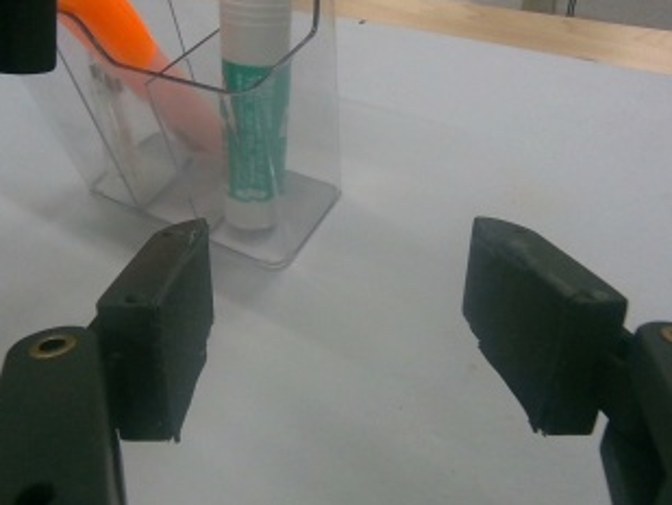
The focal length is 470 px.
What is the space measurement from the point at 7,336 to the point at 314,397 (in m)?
0.133

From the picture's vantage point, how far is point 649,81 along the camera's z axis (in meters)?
0.286

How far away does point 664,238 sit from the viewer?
21.0 cm

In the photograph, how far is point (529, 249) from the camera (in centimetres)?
8.4

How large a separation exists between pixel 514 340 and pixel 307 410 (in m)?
0.099

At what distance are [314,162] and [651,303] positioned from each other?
0.468ft

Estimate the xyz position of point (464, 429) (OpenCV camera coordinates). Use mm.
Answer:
(43, 59, 160)

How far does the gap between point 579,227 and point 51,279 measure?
239mm

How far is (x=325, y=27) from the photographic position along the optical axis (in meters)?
0.163

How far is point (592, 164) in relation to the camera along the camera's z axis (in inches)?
9.54

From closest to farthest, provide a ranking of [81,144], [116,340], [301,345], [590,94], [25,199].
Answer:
1. [116,340]
2. [301,345]
3. [81,144]
4. [25,199]
5. [590,94]

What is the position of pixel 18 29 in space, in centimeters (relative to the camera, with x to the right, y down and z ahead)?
(-6.6, -4.6, 9.4)

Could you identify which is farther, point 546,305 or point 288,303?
point 288,303

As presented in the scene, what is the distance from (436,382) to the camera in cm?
17.1

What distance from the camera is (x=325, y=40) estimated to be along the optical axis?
0.167 metres

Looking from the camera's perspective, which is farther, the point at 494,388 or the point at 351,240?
the point at 351,240

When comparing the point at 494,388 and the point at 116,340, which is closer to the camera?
the point at 116,340

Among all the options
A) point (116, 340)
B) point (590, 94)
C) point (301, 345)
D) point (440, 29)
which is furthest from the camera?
point (440, 29)

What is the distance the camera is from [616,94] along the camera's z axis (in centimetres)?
27.9

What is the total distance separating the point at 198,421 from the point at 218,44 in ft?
0.462

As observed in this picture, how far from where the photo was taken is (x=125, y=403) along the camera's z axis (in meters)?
0.072

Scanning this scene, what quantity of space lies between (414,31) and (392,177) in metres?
0.156

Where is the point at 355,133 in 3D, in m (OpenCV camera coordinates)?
(0.010, -0.066, 0.267)
